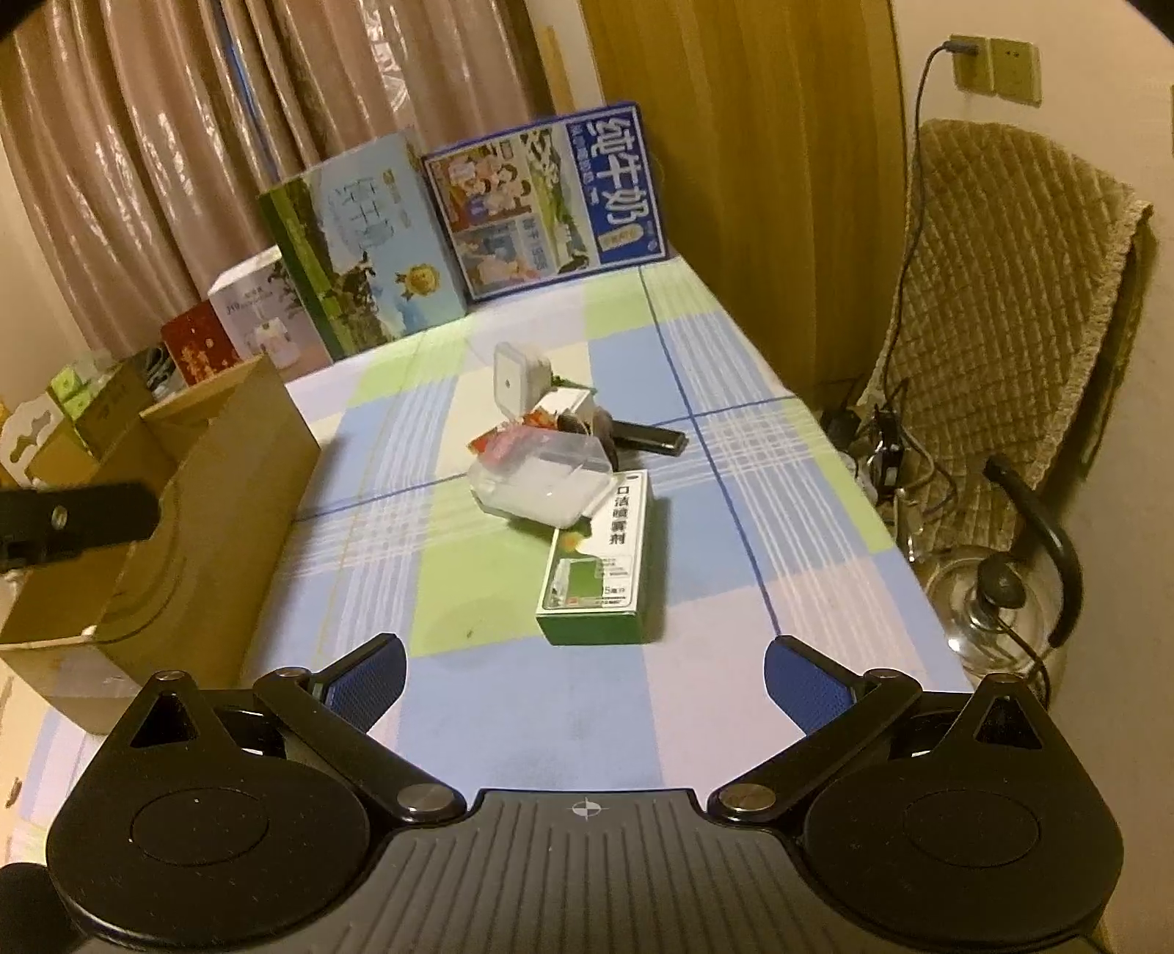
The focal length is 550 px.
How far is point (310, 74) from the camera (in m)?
1.02
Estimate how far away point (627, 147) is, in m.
0.58
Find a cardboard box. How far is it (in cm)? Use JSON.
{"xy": [588, 601], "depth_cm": 29.9}
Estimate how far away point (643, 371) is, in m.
0.51
